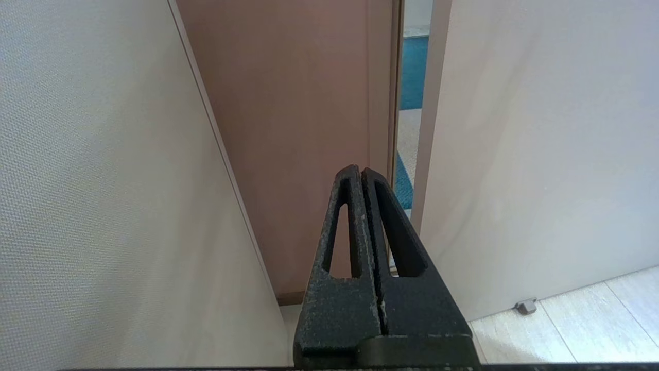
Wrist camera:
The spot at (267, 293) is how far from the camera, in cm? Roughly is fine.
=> 74
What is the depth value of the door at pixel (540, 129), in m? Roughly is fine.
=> 0.48
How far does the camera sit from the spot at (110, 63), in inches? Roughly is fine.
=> 10
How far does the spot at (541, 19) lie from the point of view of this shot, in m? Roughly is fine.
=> 0.37
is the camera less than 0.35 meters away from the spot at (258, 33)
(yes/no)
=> No.
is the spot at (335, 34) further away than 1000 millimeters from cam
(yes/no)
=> No.
